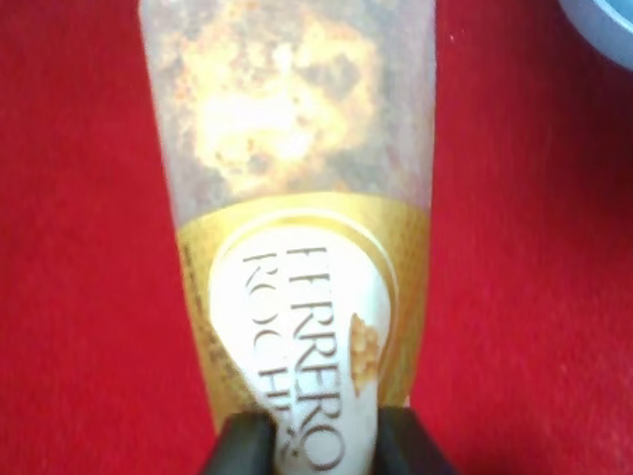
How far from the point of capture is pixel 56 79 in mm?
348

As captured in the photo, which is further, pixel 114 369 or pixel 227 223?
pixel 114 369

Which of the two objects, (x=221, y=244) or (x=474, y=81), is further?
(x=474, y=81)

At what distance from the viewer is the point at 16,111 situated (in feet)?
1.146

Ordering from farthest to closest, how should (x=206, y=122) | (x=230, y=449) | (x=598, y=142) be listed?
(x=598, y=142)
(x=206, y=122)
(x=230, y=449)

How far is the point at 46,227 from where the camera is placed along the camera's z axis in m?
0.346

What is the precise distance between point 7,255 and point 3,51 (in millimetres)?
84

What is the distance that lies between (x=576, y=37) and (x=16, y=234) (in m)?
0.234

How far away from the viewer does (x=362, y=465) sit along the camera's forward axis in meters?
0.100

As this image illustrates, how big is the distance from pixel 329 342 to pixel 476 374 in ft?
0.775

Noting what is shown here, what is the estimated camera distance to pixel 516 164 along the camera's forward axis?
1.080 ft

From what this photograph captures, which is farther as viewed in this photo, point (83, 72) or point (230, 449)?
point (83, 72)

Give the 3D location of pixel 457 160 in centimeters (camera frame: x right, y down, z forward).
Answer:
(5.4, -3.0, 33.1)

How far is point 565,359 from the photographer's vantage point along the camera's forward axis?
1.067ft

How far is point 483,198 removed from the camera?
33.0 centimetres

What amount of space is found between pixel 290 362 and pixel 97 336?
25.7 centimetres

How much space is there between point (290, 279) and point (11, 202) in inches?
10.74

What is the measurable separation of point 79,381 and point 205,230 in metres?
0.253

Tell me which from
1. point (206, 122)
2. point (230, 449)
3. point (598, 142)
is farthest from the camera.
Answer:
point (598, 142)

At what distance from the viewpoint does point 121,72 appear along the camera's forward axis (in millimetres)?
345

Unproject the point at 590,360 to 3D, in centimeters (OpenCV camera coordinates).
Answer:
(10.3, 4.7, 32.4)

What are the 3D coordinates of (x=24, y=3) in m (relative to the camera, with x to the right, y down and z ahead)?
(-0.119, -0.095, 0.349)

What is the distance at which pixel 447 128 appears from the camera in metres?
0.332
